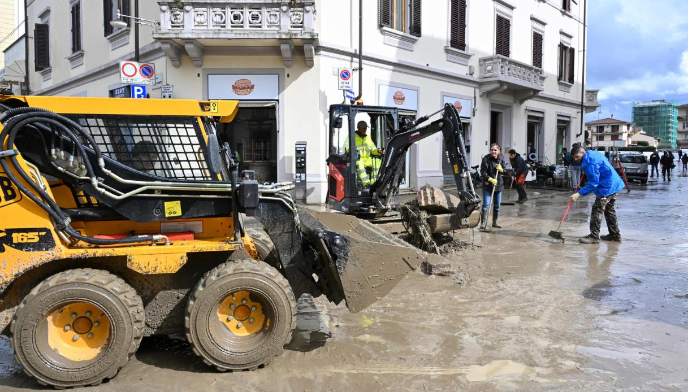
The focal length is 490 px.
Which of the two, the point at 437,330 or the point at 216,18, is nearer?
the point at 437,330

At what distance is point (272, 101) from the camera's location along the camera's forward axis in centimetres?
1404

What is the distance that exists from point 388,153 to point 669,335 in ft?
14.6

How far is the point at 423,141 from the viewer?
1730cm

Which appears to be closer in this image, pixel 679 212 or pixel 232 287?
pixel 232 287

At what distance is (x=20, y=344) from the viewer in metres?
3.42

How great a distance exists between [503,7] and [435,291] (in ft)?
60.4

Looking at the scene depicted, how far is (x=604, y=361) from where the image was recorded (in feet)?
13.2

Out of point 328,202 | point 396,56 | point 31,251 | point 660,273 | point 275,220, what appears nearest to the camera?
point 31,251

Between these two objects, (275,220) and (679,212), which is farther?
(679,212)

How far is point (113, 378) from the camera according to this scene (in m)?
3.65

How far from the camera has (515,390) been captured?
3.52m

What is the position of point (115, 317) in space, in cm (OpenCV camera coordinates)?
(-163, 86, 352)

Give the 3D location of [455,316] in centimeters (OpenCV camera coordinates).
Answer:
(115, 124, 508)

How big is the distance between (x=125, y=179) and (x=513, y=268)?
17.9ft

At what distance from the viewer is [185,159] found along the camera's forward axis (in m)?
4.08

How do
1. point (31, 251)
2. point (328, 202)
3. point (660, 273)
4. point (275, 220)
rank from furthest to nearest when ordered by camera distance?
point (328, 202)
point (660, 273)
point (275, 220)
point (31, 251)

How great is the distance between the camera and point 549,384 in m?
3.61

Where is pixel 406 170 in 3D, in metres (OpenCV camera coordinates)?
(2.16, -0.90, 17.19)

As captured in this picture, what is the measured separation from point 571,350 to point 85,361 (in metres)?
3.87

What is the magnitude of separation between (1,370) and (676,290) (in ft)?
23.3

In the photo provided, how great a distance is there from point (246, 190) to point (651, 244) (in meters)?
8.05

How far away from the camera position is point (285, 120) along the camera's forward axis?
46.1 ft
